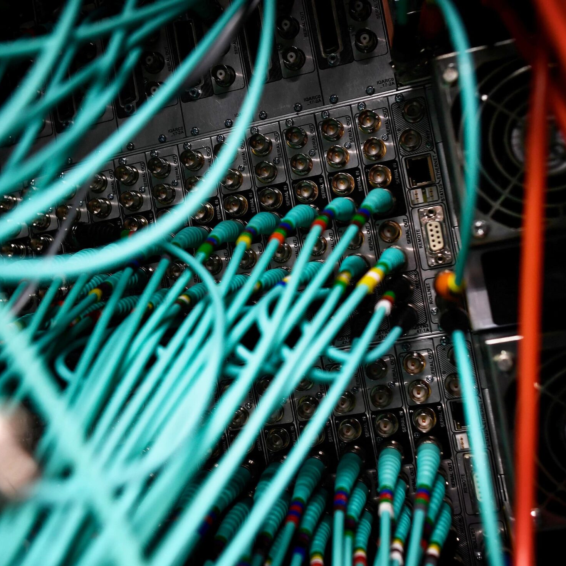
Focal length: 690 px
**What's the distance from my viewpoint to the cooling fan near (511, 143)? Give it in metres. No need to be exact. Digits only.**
0.32

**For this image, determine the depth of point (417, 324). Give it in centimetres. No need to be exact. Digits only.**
45

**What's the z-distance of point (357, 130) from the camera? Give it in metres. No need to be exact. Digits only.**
0.46

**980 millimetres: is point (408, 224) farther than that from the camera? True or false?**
False.

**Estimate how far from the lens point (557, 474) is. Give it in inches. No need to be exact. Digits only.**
13

